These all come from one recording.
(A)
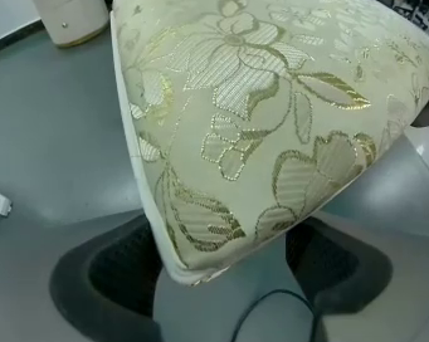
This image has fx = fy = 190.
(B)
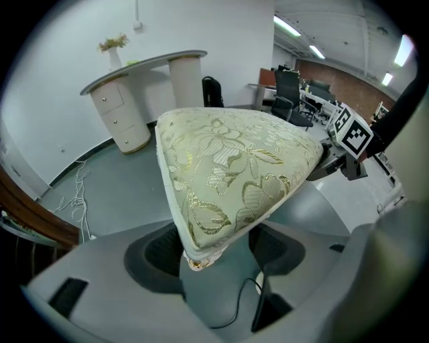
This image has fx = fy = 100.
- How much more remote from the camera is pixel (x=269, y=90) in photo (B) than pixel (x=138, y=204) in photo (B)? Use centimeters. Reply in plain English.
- The additional distance from the camera to pixel (x=269, y=90) in photo (B), beyond pixel (x=138, y=204) in photo (B), is 61.4 cm.
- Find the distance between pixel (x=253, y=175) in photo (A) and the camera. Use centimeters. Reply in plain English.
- The z-distance from the camera to pixel (x=253, y=175) in photo (A) is 6.5 cm.
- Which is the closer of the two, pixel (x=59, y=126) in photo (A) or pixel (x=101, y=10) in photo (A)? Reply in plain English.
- Out of pixel (x=59, y=126) in photo (A) and pixel (x=101, y=10) in photo (A), closest to the camera is pixel (x=59, y=126) in photo (A).
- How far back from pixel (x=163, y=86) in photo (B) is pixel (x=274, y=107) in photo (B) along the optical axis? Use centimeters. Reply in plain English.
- The depth of pixel (x=274, y=107) in photo (B) exceeds that of pixel (x=163, y=86) in photo (B) by 28.5 cm.
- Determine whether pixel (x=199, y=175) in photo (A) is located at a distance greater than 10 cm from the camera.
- No
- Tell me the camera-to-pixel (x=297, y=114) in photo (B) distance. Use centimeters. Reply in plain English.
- In camera coordinates, pixel (x=297, y=114) in photo (B) has a depth of 119.2 cm.
